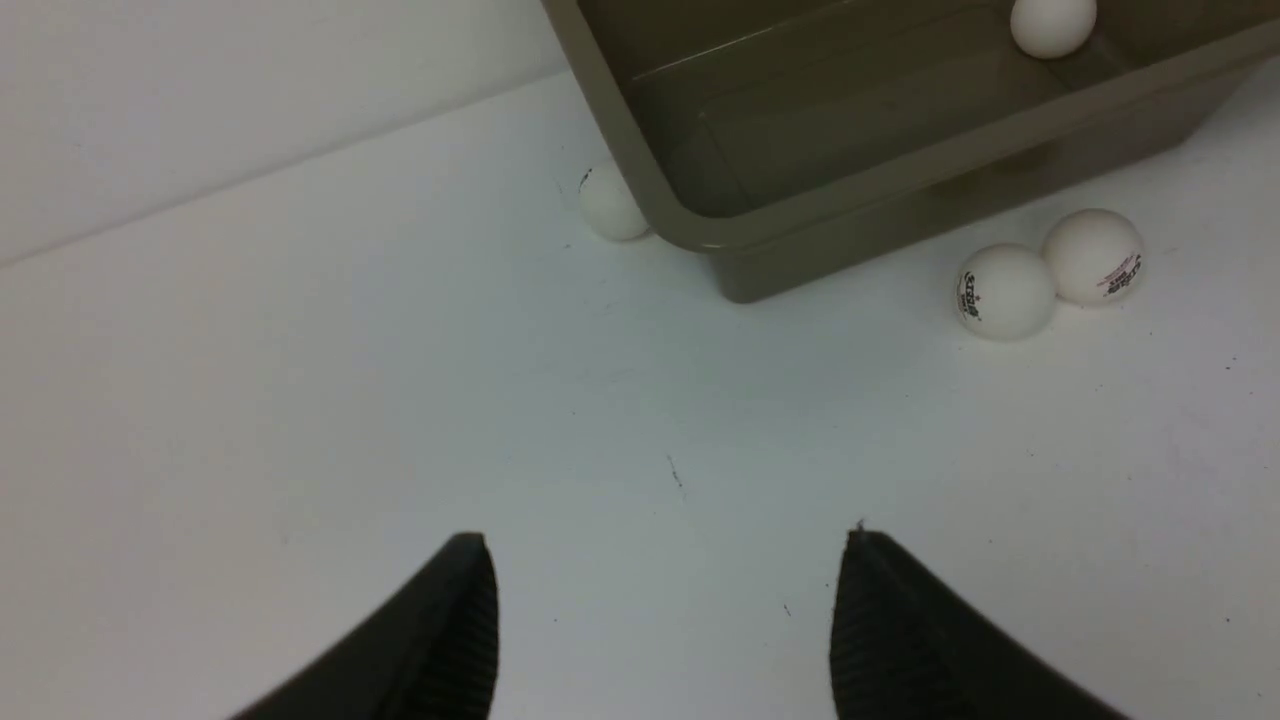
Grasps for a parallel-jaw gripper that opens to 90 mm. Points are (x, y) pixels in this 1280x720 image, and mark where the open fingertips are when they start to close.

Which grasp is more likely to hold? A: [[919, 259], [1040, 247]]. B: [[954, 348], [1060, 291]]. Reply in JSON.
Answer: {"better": "B", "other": "slips"}

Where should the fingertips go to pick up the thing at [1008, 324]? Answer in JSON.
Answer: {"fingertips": [[936, 327], [1064, 315]]}

